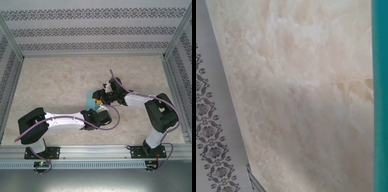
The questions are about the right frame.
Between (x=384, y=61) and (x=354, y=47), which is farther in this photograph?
(x=354, y=47)

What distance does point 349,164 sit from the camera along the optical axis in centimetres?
22.1

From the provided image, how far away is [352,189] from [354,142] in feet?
0.173

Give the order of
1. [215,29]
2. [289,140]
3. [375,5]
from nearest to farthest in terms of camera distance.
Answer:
[375,5] → [289,140] → [215,29]

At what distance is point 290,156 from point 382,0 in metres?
0.261

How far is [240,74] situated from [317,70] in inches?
11.16

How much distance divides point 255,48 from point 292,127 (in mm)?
124

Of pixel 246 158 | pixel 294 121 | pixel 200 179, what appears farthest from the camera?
pixel 246 158

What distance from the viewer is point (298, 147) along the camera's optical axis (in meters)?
0.322

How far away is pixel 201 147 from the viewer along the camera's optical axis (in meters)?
0.667

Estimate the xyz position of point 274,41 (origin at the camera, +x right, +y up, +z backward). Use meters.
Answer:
(-0.020, 0.062, -0.305)

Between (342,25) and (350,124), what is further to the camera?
(350,124)

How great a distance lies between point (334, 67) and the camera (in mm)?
206

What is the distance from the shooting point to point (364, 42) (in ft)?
0.549

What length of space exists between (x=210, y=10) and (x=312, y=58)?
40.1 centimetres

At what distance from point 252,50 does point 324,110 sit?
0.190 metres

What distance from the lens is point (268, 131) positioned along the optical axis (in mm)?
426

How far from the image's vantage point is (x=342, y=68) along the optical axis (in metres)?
0.196

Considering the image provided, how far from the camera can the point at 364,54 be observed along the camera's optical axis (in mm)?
170

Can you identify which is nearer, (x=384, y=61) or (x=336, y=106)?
(x=384, y=61)

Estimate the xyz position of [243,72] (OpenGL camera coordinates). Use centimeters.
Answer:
(-8.2, 3.9, -46.5)

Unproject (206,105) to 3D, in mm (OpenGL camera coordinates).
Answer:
(-208, -25, -662)

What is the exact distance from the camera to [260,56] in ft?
1.179
